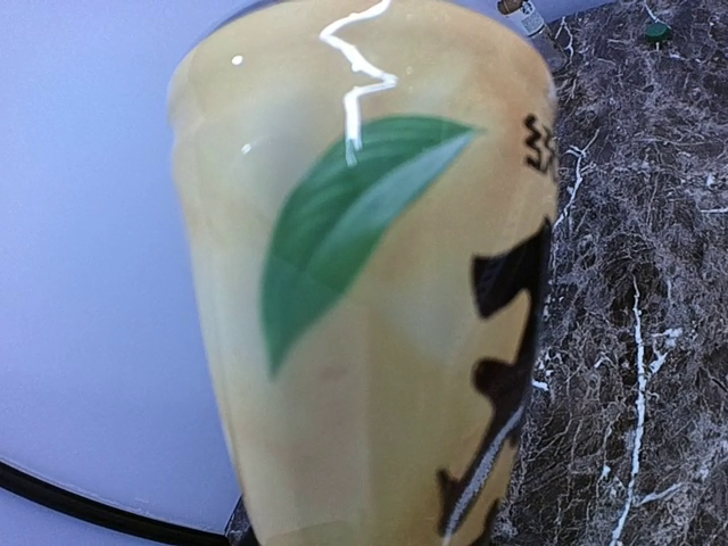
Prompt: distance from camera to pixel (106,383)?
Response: About 48.5 cm.

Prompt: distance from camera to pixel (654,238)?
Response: About 29.3 cm.

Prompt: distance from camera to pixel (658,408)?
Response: About 22.7 cm.

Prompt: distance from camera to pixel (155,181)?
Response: About 51.8 cm.

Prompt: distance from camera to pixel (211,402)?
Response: About 57.7 cm.

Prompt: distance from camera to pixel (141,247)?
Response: About 51.3 cm.

